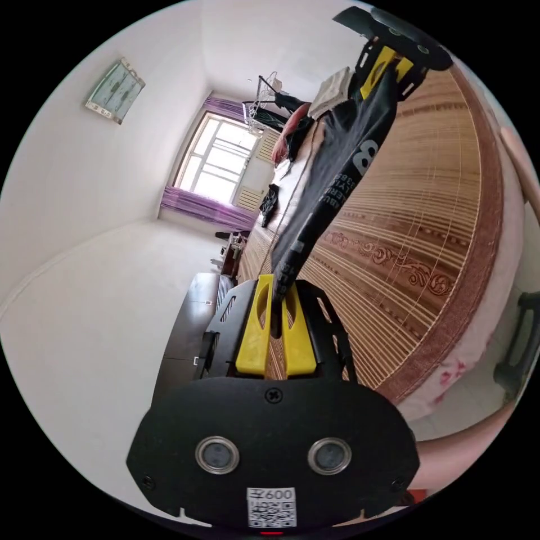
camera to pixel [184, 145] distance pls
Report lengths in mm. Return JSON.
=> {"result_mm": 2658}
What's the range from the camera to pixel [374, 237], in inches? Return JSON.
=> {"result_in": 13.6}
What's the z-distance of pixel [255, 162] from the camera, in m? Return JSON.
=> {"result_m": 3.256}
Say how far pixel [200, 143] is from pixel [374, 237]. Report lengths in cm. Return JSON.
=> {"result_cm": 447.4}
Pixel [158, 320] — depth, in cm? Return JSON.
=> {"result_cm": 127.8}
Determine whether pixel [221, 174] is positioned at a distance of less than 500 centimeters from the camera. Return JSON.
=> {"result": true}
